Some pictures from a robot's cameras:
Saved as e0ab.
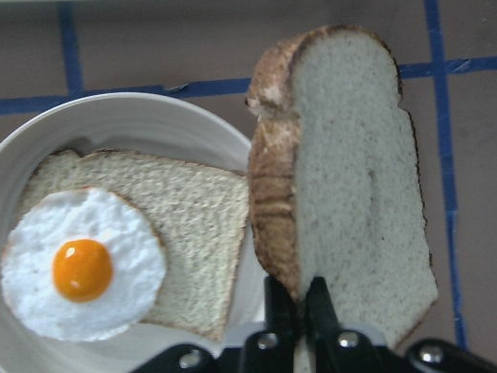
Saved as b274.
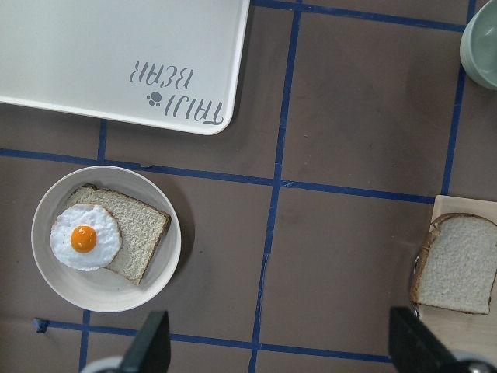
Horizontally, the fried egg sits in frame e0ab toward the left.
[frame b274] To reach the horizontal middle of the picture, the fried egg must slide right.
